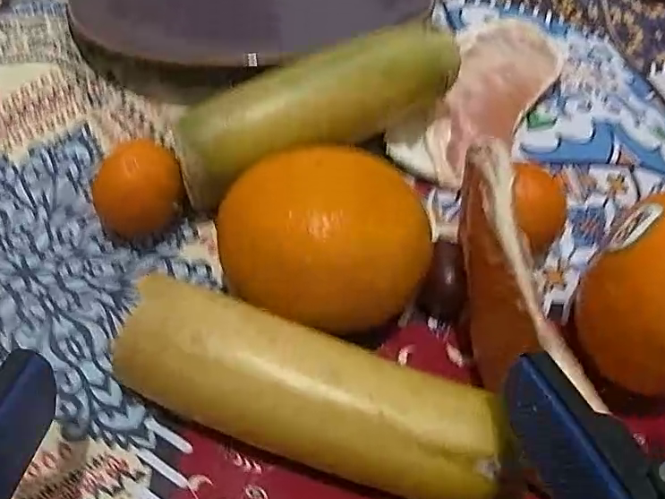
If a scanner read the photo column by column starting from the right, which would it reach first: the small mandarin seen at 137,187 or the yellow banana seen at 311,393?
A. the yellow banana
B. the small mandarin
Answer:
A.
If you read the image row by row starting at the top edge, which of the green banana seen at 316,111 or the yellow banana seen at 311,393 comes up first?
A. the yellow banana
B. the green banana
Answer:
B.
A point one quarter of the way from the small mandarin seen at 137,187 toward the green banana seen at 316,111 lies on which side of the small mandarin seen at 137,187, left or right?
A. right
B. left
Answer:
A.
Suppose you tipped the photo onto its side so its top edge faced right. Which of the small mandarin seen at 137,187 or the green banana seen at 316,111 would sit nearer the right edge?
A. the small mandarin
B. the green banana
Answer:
B.
